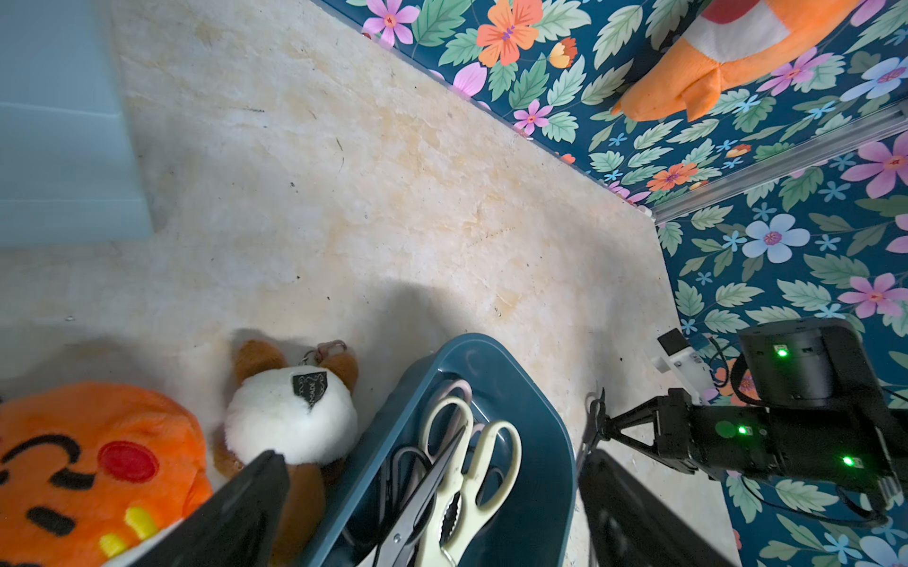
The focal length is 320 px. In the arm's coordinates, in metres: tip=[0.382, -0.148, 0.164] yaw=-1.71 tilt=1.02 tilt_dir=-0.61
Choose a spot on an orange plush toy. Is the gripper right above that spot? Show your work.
Orange plush toy: at (102, 447)
Going straight down, the gripper lands at: (305, 445)
Gap right in the picture: about -0.088 m
Gap up in the picture: about 0.004 m
Picture right, in the arm's axes = (cos(yaw), sin(yaw)) = (cos(-1.71), sin(-1.71)) = (-0.139, -0.990)
Picture up, in the arm's axes = (-sin(yaw), cos(yaw)) = (0.990, -0.139)
Move = gap right * picture right + gap up * picture up = -0.088 * (-0.139, -0.990) + 0.004 * (0.990, -0.139) = (0.016, 0.087) m
New position = tip + move = (0.382, -0.148) + (0.016, 0.087) = (0.398, -0.061) m
Distance to move = sqrt(0.016^2 + 0.087^2) = 0.088 m
Lined up (within 0.02 m)? 0.088 >= 0.02, so no
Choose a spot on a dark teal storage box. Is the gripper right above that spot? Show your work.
Dark teal storage box: at (525, 536)
Going straight down, the gripper lands at: (305, 445)
Gap right in the picture: about 0.156 m
Gap up in the picture: about -0.061 m
Picture right, in the arm's axes = (cos(yaw), sin(yaw)) = (cos(-1.71), sin(-1.71)) = (-0.139, -0.990)
Picture up, in the arm's axes = (-sin(yaw), cos(yaw)) = (0.990, -0.139)
Move = gap right * picture right + gap up * picture up = 0.156 * (-0.139, -0.990) + (-0.061) * (0.990, -0.139) = (-0.082, -0.146) m
New position = tip + move = (0.382, -0.148) + (-0.082, -0.146) = (0.300, -0.294) m
Distance to move = sqrt((-0.082)^2 + (-0.146)^2) = 0.167 m
Lined up (within 0.02 m)? 0.167 >= 0.02, so no
